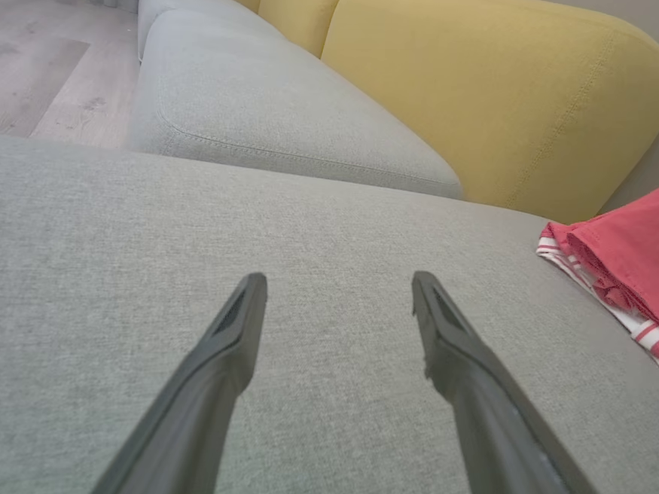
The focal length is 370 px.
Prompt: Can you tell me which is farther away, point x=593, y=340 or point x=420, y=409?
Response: Point x=593, y=340.

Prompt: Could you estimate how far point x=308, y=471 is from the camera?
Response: Point x=308, y=471 sits about 4.9 in away.

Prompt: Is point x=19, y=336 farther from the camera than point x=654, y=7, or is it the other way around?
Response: I think point x=654, y=7.

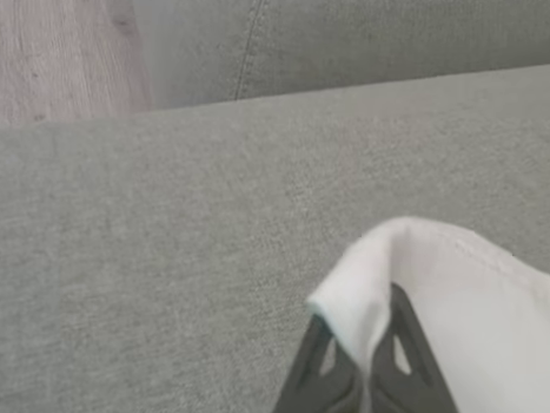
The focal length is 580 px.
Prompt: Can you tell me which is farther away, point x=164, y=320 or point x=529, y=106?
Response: Point x=529, y=106.

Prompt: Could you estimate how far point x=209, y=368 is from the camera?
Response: Point x=209, y=368 sits about 5.9 in away.

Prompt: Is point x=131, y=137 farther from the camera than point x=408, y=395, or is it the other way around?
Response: I think point x=131, y=137.

